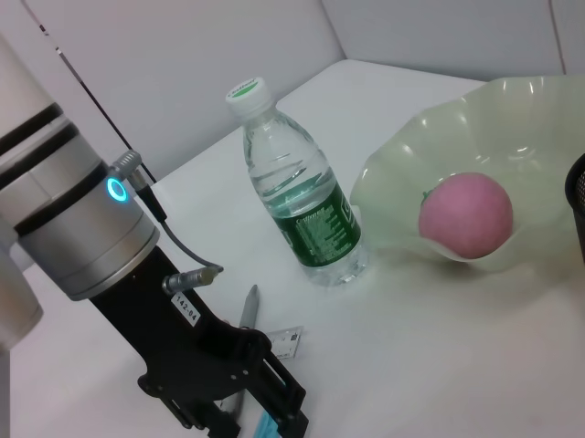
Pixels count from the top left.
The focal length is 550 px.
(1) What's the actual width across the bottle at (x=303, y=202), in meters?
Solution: 0.059 m
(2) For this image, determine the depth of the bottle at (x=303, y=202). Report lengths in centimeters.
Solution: 41.1 cm
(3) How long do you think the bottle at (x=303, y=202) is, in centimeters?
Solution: 17.9 cm
